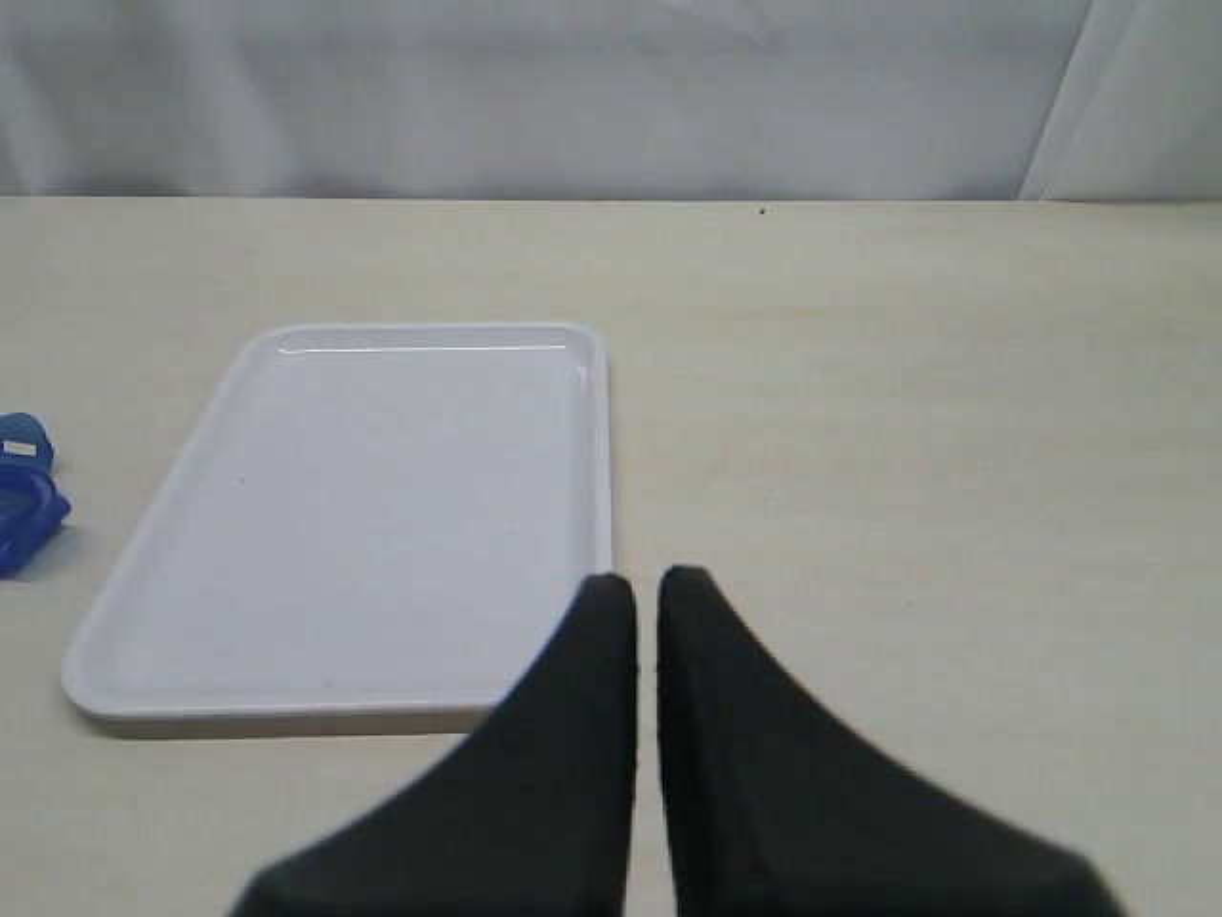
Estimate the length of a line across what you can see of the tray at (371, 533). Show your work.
True span ≈ 20.2 cm
Edges: (140, 526), (610, 526)
Apparent span = 610 - 140 = 470 px
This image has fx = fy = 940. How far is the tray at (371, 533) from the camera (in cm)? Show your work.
Depth = focal length · true span / apparent span = 940 · 20.2 / 470 = 40.4 cm
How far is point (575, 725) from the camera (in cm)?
7.9
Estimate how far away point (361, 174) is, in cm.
70.7
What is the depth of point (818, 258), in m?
0.642
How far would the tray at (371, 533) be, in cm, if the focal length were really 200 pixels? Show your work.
Depth = focal length · true span / apparent span = 200 · 20.2 / 470 = 8.6 cm
